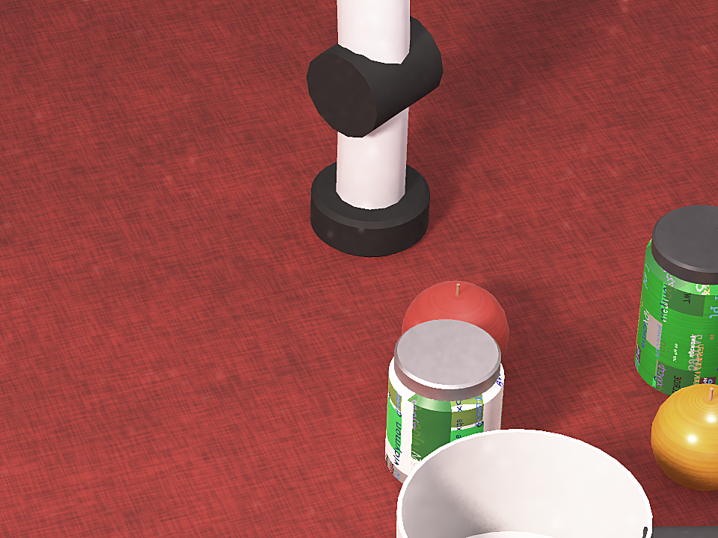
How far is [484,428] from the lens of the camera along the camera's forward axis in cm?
234.4

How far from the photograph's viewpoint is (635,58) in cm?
280.0

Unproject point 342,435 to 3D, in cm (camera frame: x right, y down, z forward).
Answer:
(-1.2, 12.0, 242.5)

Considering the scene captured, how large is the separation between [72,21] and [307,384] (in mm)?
501

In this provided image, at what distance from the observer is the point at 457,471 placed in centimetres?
229.7

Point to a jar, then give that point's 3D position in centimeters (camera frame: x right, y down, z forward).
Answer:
(440, 390), at (5.6, 8.4, 231.3)

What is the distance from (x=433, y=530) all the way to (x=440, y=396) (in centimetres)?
9.2

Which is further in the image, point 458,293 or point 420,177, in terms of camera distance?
point 420,177

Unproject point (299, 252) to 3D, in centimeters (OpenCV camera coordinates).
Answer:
(-4.6, -1.2, 258.7)

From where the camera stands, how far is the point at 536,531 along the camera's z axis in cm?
234.4

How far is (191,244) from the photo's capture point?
2591mm

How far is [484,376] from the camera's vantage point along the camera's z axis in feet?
7.61

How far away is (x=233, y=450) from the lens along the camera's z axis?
7.905 feet

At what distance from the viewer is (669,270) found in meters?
2.40

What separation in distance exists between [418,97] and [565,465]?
36.1 cm

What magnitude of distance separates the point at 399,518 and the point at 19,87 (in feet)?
2.24
